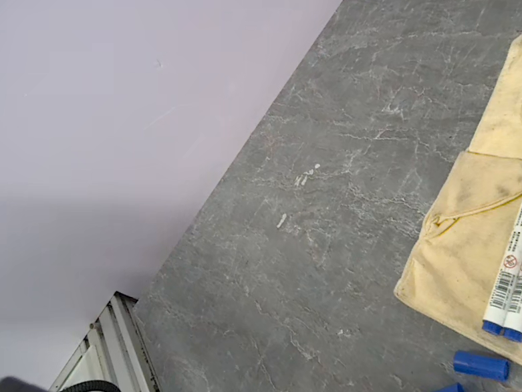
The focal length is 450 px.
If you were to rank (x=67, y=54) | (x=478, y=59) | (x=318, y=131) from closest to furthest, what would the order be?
(x=478, y=59) → (x=318, y=131) → (x=67, y=54)

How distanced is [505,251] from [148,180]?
48.7cm

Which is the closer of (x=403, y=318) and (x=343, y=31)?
(x=403, y=318)

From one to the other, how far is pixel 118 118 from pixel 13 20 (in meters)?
0.135

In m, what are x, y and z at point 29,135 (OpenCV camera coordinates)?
(-0.262, -0.062, 0.587)

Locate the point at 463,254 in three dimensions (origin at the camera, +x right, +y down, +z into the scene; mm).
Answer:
(153, 41, 317)

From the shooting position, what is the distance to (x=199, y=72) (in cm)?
63.3

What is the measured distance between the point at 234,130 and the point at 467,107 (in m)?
0.362

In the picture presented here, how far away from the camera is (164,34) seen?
0.601m

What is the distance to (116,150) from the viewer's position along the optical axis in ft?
2.059

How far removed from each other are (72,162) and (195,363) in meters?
0.285

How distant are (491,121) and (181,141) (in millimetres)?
422

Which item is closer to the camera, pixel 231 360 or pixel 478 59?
pixel 478 59

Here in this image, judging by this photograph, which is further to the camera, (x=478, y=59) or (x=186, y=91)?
(x=186, y=91)

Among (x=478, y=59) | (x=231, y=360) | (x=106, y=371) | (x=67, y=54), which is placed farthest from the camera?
(x=106, y=371)

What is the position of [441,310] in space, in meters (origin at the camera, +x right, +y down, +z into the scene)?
(0.133, 0.079, 0.308)

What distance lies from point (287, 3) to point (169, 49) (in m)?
0.169

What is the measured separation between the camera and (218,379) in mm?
459

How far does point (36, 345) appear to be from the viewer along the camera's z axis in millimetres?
683

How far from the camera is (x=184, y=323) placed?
0.545m

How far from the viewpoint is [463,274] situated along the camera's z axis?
0.310 metres

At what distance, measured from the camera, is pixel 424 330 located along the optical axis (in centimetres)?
31.8

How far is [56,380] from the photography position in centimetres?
70.6
